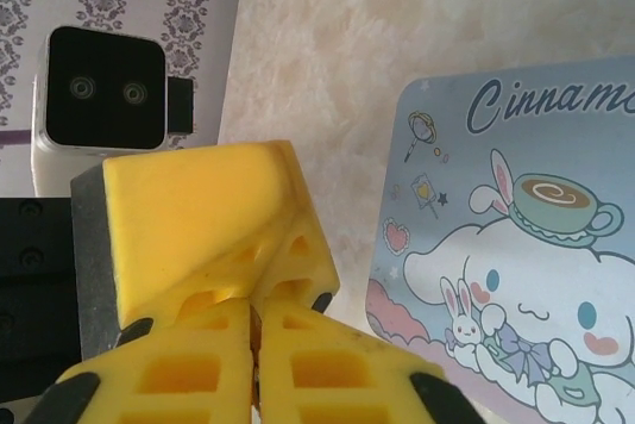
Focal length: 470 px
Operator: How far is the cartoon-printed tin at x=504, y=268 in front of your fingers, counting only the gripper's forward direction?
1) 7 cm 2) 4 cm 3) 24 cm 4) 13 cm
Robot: 1
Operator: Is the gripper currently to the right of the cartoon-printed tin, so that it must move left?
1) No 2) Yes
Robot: 1
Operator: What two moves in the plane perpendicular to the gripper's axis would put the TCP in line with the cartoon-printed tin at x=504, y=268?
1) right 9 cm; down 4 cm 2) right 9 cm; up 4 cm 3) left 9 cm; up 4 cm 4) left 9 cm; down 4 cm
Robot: 1
